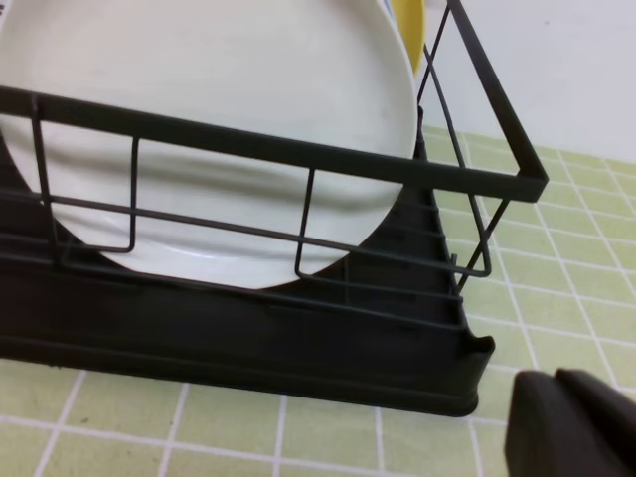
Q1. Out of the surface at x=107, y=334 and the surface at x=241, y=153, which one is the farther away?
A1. the surface at x=107, y=334

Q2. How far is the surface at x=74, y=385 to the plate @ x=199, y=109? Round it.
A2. roughly 6 inches

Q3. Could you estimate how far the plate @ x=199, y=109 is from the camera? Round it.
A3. roughly 12 inches

